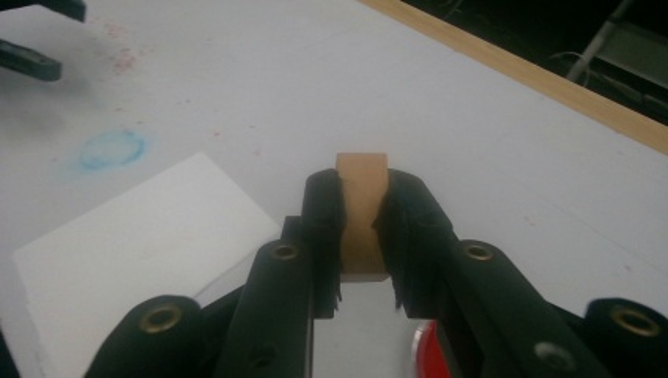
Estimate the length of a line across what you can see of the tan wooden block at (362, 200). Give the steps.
Actual size ~ 3.8 cm
Endpoints: (362, 153), (362, 281)
Size in the image = 281 - 153 = 128 px
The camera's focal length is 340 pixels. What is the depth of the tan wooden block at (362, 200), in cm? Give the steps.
Distance from the camera = focal length * actual size / size in the image = 340 * 3.8 / 128 = 10.1 cm
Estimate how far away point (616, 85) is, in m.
1.342
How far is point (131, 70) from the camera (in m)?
0.354
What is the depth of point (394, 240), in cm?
8.9
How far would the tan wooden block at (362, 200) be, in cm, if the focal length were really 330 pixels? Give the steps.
Distance from the camera = focal length * actual size / size in the image = 330 * 3.8 / 128 = 9.8 cm
